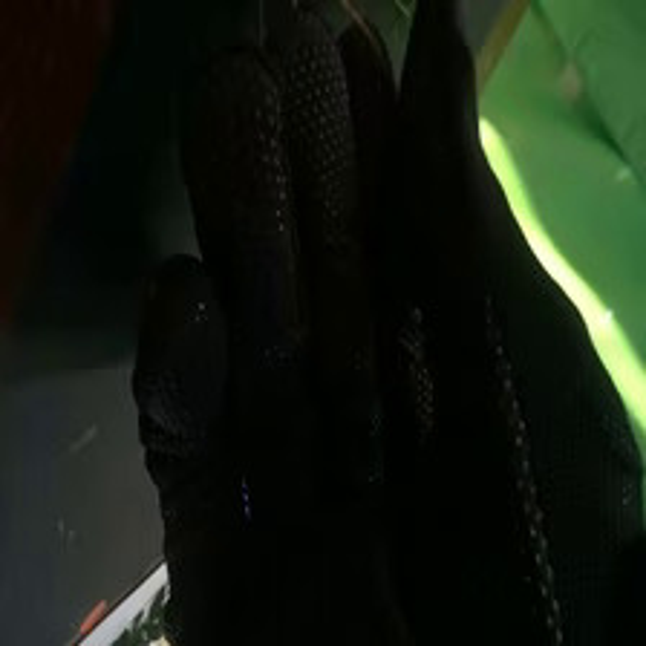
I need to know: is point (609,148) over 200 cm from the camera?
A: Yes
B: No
B

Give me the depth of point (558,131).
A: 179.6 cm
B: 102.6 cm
B

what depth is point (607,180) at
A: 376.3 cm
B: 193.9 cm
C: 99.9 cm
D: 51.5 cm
C

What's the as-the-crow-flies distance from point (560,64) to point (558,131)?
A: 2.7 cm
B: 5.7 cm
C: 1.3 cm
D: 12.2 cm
D

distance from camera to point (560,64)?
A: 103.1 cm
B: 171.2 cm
A

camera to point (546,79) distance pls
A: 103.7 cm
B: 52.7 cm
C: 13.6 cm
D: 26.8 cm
A

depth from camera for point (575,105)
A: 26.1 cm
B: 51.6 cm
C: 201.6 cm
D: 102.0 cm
D

